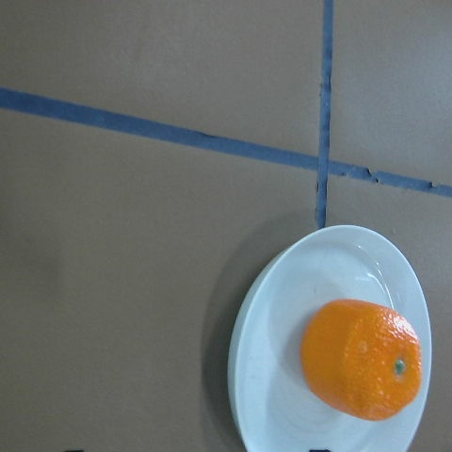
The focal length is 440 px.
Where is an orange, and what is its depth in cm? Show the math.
Position in the image: (361, 348)
Endpoints: (346, 412), (378, 305)
Span in the image = √((378 − 346)² + (412 − 305)²) = 112 px
Actual span ≈ 7.1 cm
Distance = focal length × actual span / span in the image = 440 × 7.1 / 112 = 27.9 cm
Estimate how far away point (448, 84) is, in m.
0.387
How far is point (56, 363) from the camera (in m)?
0.228
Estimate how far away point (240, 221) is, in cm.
28.2
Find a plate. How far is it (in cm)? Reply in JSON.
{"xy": [340, 261], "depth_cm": 31.7}
